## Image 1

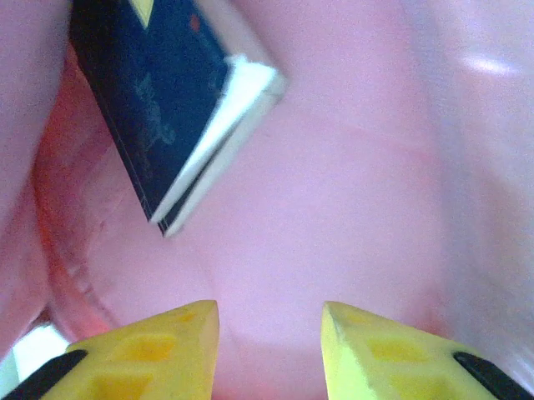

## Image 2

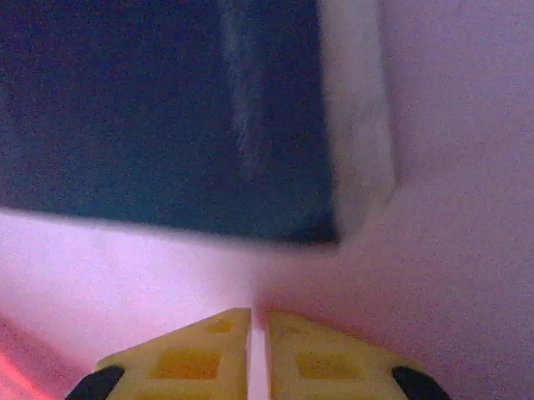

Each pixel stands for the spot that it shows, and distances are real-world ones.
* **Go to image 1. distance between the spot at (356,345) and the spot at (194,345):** 34 mm
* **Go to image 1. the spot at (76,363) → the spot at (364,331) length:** 59 mm
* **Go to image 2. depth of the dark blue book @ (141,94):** 63 mm
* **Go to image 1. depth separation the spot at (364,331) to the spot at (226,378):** 130 mm
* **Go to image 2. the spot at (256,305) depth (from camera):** 92 mm
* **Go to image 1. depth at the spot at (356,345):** 67 mm
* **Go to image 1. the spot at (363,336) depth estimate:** 71 mm
